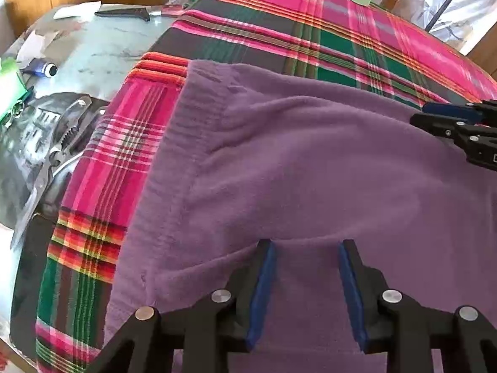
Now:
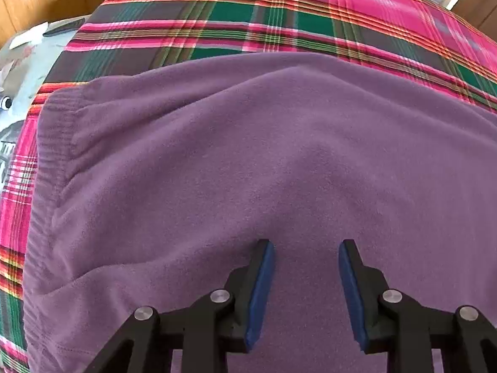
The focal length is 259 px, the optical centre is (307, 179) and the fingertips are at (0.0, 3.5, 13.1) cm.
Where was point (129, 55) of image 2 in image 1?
[255, 55]
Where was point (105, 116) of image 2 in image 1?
[262, 99]
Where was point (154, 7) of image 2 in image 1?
[264, 17]
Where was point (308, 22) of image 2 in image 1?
[393, 66]
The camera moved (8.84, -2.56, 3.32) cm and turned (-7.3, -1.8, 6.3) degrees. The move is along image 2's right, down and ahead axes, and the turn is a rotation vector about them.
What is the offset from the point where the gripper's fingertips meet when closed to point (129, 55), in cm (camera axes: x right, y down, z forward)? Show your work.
Same point in image 1: (255, 55)
Lens distortion: too large to triangulate
Estimated depth ≈ 14.6 cm
Right of the camera ≈ -13.6 cm
Down from the camera ≈ -9.4 cm
From the fingertips = (right, down, depth) - fingertips = (-13.6, -9.4, 14.6) - (0.0, 3.5, 13.1) = (-13.6, -12.9, 1.5) cm
Between the fingers? no
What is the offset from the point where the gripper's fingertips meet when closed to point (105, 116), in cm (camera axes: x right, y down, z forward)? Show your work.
Same point in image 1: (262, 99)
Lens distortion: too large to triangulate
Estimated depth ≈ 11.2 cm
Right of the camera ≈ -11.6 cm
Down from the camera ≈ -3.6 cm
From the fingertips = (right, down, depth) - fingertips = (-11.6, -3.6, 11.2) - (0.0, 3.5, 13.1) = (-11.6, -7.1, -1.9) cm
Between the fingers? no
